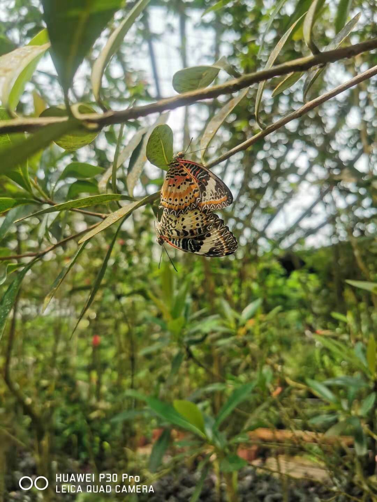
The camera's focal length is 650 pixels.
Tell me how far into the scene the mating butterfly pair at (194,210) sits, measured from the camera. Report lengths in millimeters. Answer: 397 mm
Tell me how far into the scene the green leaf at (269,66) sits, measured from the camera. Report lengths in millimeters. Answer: 391 mm
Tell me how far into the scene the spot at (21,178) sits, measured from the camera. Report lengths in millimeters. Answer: 426 mm
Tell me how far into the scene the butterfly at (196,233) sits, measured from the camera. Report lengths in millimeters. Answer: 400 mm
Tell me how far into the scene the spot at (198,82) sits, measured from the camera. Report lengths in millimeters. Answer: 368 mm
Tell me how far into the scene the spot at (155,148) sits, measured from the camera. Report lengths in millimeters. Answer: 393 mm
